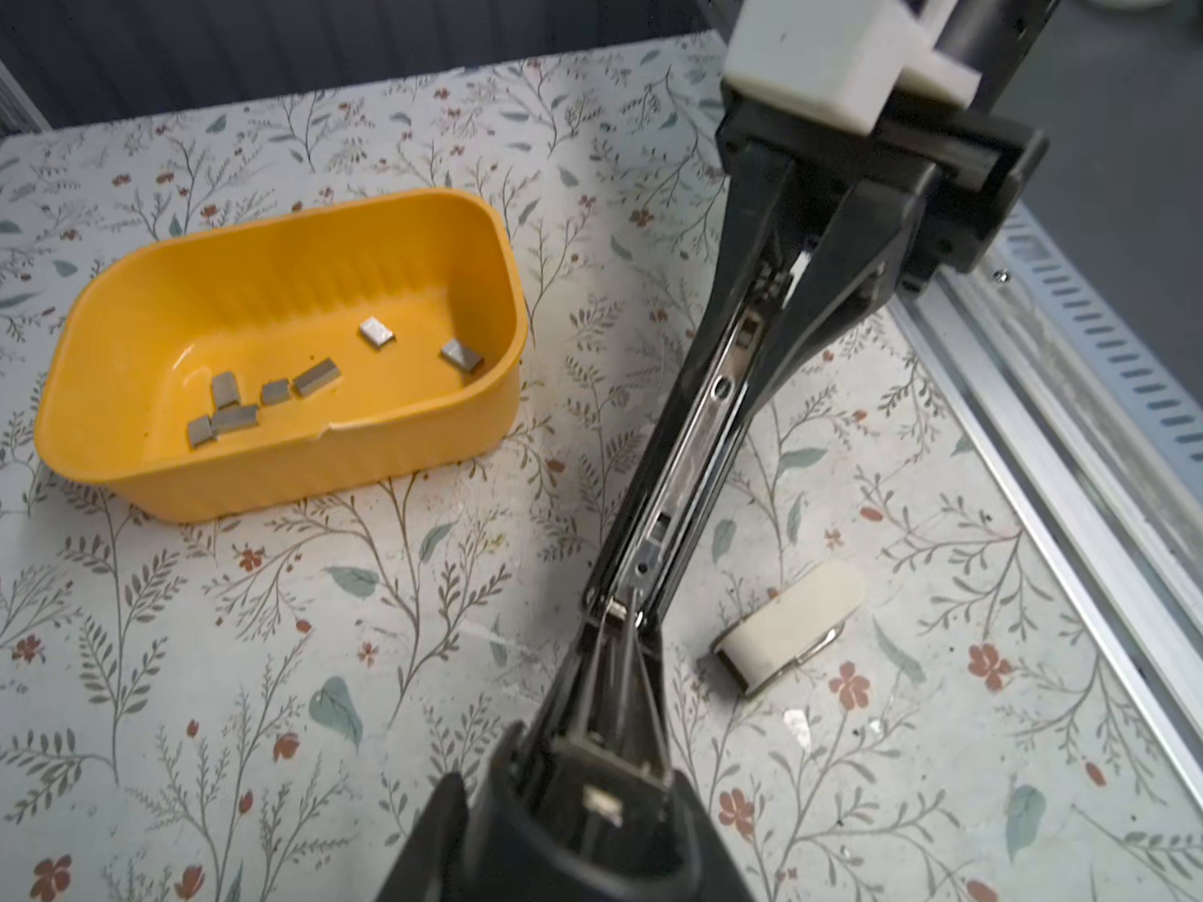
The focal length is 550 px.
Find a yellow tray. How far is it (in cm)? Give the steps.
Position in the image: (252, 299)
Endpoints: (247, 224), (306, 496)
Size in the image = √((306 − 247)² + (496 − 224)²) = 278 px
Physical size ≈ 16.7 cm
Depth = focal length × physical size / size in the image = 550 × 16.7 / 278 = 33.0 cm
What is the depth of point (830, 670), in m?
0.253
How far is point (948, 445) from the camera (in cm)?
30.6
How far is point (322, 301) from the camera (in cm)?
37.4
